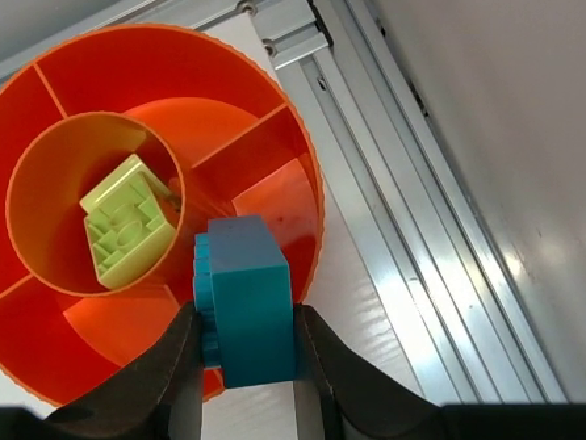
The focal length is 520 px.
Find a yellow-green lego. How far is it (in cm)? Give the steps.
Pixel: (133, 214)
Edges: (92, 254), (167, 188)
Size in the image = √((167 − 92)² + (254 − 188)²) = 100 px
True size ≈ 3.9 cm
Depth = focal length × true size / size in the image = 520 × 3.9 / 100 = 20.3 cm
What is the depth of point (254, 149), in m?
0.205
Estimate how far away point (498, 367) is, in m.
0.273
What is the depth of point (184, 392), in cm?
8.6
